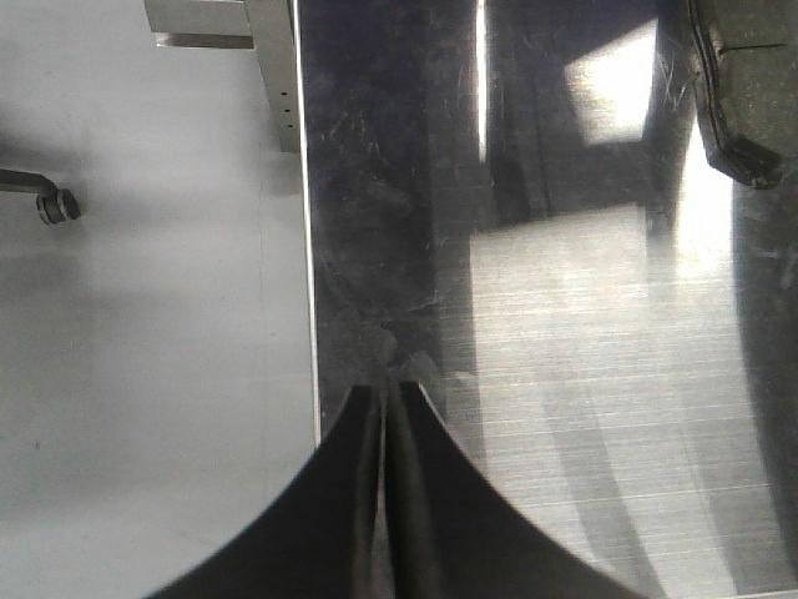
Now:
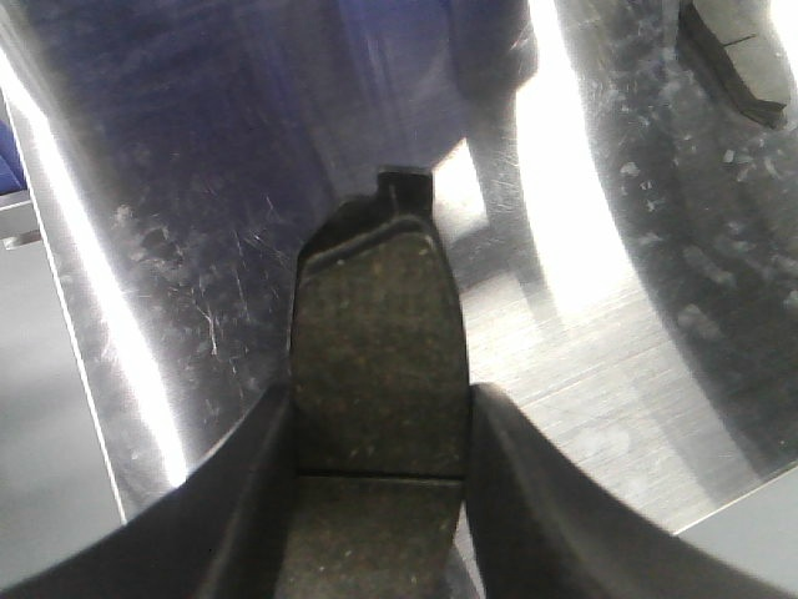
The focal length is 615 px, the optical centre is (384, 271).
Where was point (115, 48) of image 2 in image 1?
out of view
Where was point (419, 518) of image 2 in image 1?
moved
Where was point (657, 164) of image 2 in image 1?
out of view
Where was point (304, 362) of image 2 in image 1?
moved
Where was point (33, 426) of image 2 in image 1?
[125, 233]
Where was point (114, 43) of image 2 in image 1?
out of view
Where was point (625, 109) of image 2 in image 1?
out of view
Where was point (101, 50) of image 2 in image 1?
out of view
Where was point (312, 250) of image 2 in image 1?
moved
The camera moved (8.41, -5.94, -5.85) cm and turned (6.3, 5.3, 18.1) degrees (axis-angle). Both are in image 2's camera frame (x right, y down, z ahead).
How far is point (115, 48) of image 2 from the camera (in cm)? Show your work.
Match in image 1: out of view, so can't triangulate
Estimated depth ≈ 38.4 cm
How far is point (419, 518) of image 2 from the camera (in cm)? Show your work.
Match in image 1: it moved, so can't triangulate
Estimated depth ≈ 11.7 cm
